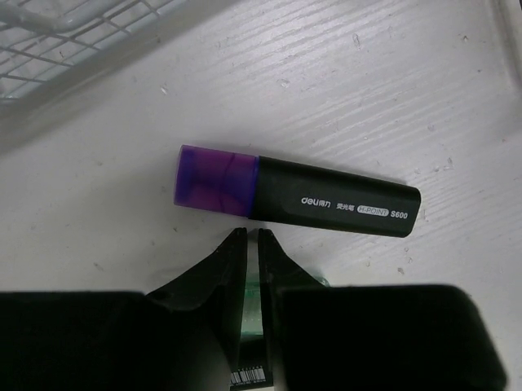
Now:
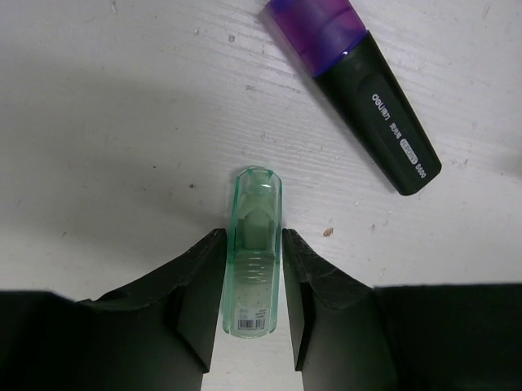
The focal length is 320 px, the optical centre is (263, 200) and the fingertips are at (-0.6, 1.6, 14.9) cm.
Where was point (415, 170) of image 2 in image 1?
[393, 218]
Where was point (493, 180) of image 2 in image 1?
[496, 153]
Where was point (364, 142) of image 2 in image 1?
[330, 227]
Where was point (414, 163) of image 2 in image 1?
[387, 214]
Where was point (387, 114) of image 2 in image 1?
[326, 203]
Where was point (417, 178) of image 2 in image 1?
[401, 221]
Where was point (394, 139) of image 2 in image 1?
[351, 212]
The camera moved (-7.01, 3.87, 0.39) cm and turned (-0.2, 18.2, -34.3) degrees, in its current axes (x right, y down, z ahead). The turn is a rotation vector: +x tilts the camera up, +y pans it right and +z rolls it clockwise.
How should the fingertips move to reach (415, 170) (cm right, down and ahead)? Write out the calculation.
In image 1: (393, 218)
Lens distortion: small
Without the rotation = (393, 218) rotated by (0.2, -18.2, 34.3) degrees = (261, 253)
Parallax in x = 261 - 415 = -154 px
Pixels from centre = 261 - 263 = -2 px
Depth = (focal length * move right - pixels from centre * move ahead) / parallax = (320 * (-7.01) - (-2) * 0.39) / (-154) = (-2243.2 - (-0.78)) / (-154) = -2242.42 / (-154) = 14.6 cm
Right of the camera = (x - centre x) * depth / focal length = (415 - 263) * 14.6 / 320 = 6.9 cm
Down from the camera = (y - centre y) * depth / focal length = (170 - 200) * 14.6 / 320 = -1.4 cm
Offset = (right, down, depth) - fingertips = (6.9, -1.4, 14.6) - (-0.6, 1.6, 14.9) = (7.5, -3.0, -0.3) cm
Between the fingers? no
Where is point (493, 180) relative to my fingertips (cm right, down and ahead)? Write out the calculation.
In image 1: (496, 153)
Lens distortion: small
Without the rotation = (496, 153) rotated by (0.2, -18.2, 34.3) degrees = (360, 251)
Parallax in x = 360 - 493 = -133 px
Pixels from centre = 360 - 263 = 97 px
Depth = (focal length * move right - pixels from centre * move ahead) / parallax = (320 * (-7.01) - 97 * 0.39) / (-133) = (-2243.2 - 37.83) / (-133) = -2281.03 / (-133) = 17.2 cm
Right of the camera = (x - centre x) * depth / focal length = (493 - 263) * 17.2 / 320 = 12.4 cm
Down from the camera = (y - centre y) * depth / focal length = (180 - 200) * 17.2 / 320 = -1.1 cm
Offset = (right, down, depth) - fingertips = (12.4, -1.1, 17.2) - (-0.6, 1.6, 14.9) = (13.0, -2.7, 2.3) cm
Between the fingers? no
